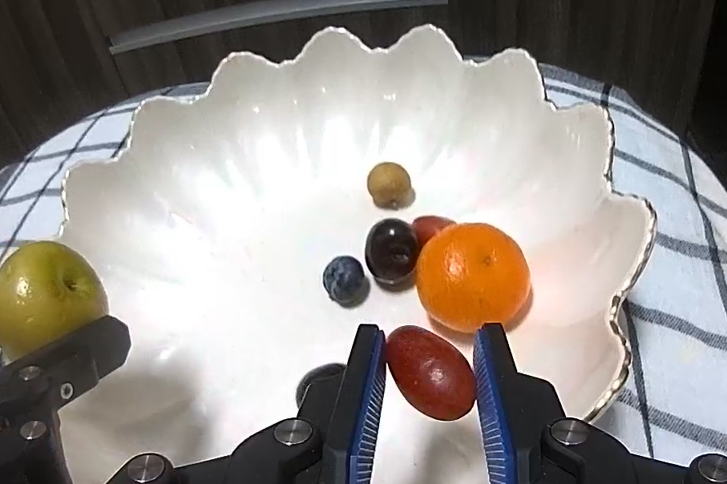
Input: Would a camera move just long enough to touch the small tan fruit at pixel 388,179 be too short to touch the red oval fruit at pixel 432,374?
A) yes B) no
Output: B
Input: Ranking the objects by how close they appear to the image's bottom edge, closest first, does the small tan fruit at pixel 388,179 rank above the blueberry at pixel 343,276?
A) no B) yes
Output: A
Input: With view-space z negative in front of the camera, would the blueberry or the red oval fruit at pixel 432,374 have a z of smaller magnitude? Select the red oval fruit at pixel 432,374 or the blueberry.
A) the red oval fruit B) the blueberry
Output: A
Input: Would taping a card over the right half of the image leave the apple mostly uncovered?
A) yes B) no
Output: A
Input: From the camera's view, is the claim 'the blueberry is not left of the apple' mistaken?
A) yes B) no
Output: B
